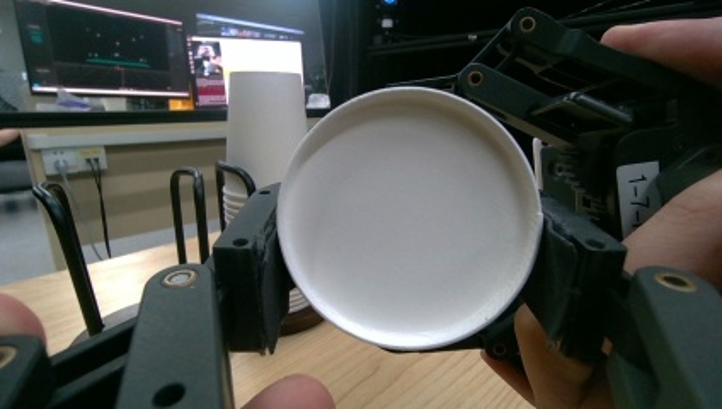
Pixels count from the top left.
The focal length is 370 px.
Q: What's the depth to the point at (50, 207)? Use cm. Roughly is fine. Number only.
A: 20
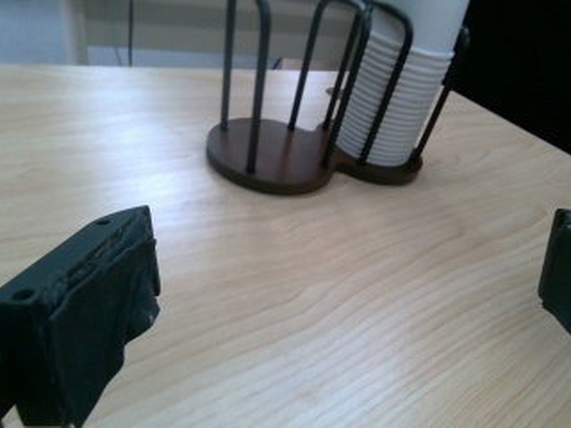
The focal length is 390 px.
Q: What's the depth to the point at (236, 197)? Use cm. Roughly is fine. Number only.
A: 28
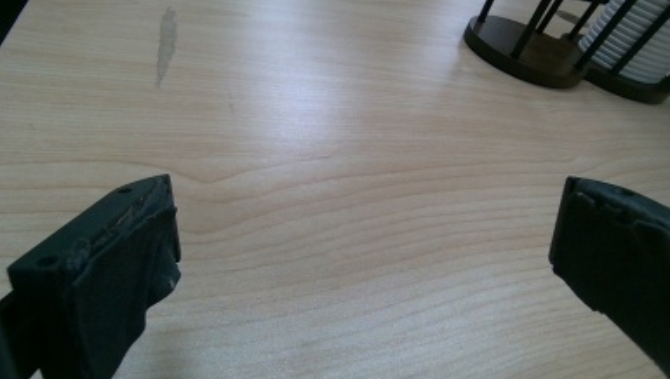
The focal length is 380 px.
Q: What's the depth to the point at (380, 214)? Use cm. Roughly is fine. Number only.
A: 16
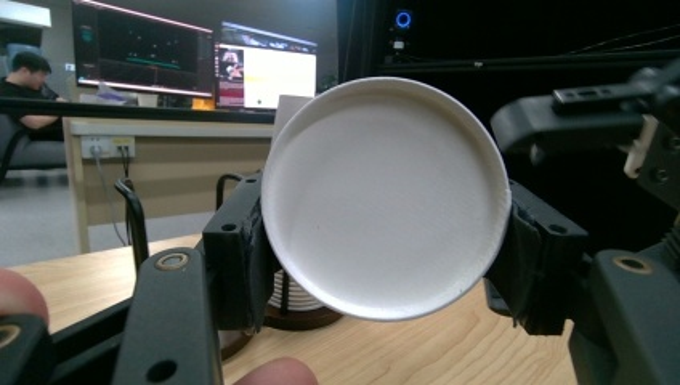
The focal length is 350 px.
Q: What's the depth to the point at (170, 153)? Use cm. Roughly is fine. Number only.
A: 144
